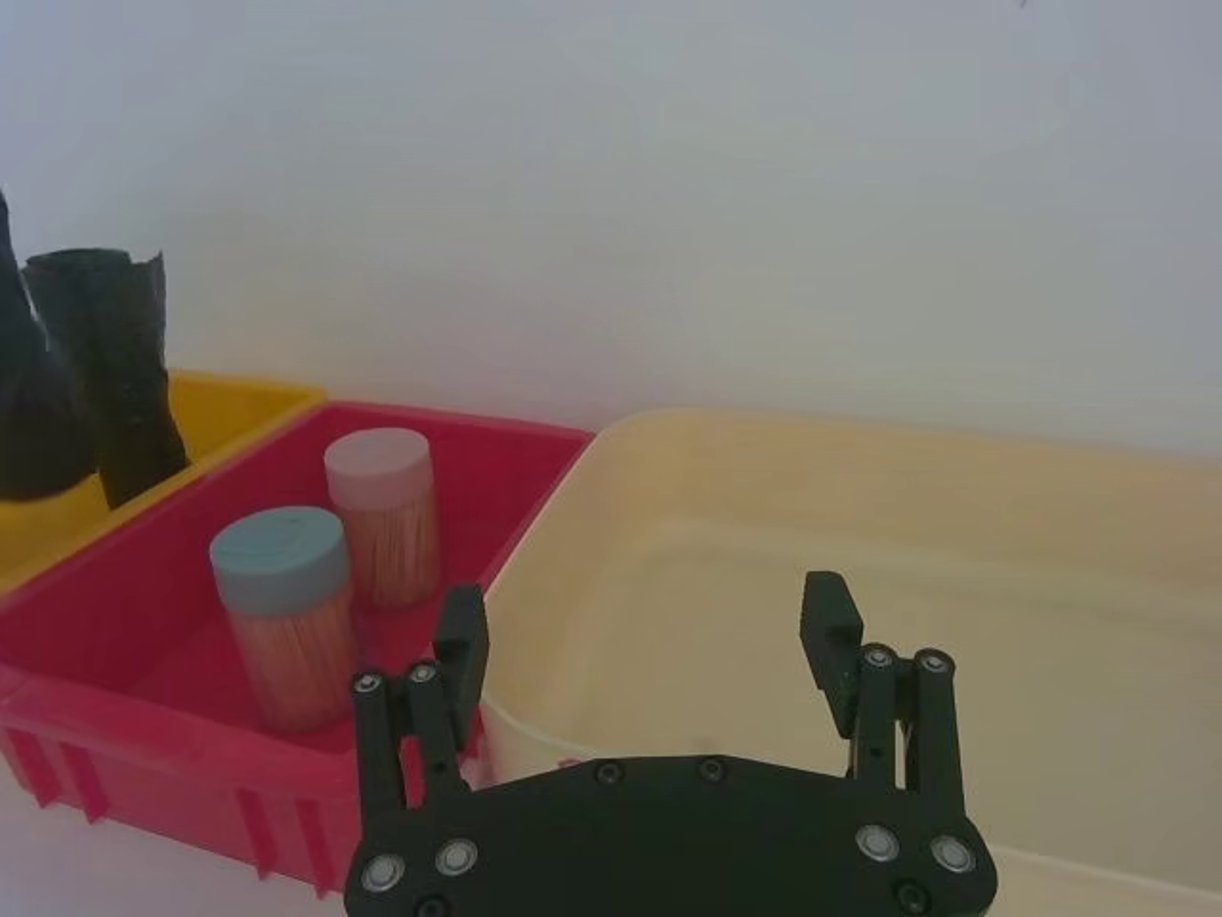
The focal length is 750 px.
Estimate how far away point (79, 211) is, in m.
0.486
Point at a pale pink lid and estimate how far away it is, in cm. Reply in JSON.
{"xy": [379, 469], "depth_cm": 34.8}
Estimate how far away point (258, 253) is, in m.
0.468
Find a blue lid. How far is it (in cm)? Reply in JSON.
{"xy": [281, 558], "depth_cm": 27.9}
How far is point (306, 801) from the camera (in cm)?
21.9
